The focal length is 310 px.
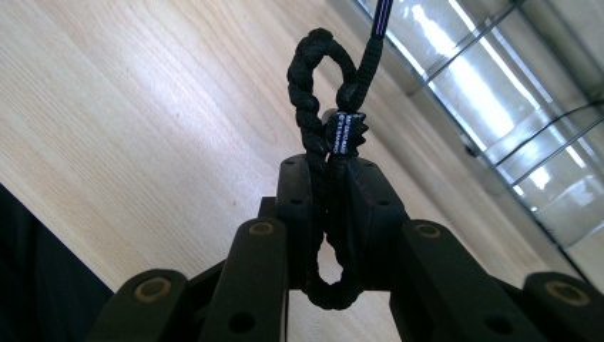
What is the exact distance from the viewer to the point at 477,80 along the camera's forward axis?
15.1cm

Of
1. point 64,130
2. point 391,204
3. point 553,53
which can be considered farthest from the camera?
point 64,130

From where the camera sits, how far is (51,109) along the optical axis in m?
0.170

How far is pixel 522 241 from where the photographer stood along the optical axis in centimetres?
16.3

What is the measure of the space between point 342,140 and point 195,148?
0.101m

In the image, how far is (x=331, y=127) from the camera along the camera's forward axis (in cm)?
9.4

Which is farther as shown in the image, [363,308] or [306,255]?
[363,308]

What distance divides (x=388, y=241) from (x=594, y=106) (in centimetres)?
14.8

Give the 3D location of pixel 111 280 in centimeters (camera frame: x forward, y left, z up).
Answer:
(18.5, 11.4, -6.6)

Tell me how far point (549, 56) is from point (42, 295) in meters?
0.378

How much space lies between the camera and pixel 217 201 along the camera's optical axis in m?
0.172

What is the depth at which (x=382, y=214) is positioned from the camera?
7.4 centimetres

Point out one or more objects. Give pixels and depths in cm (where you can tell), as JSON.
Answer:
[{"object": "small black toggle", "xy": [346, 133], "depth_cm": 9.4}, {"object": "clear box wall", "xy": [499, 93]}]

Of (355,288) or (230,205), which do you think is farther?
(230,205)

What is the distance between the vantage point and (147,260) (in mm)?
181

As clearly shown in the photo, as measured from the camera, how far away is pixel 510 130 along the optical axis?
0.154 m

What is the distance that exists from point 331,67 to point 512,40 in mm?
86

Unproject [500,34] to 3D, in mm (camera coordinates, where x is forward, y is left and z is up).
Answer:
(146, -95, 65)
